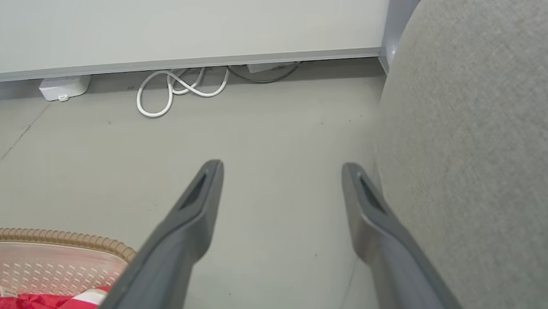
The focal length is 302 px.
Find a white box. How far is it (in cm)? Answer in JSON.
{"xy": [63, 87], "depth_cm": 65.9}
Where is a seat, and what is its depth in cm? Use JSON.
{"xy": [538, 151], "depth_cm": 11.7}
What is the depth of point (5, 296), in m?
0.32
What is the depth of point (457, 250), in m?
0.16
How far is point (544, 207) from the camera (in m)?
0.11
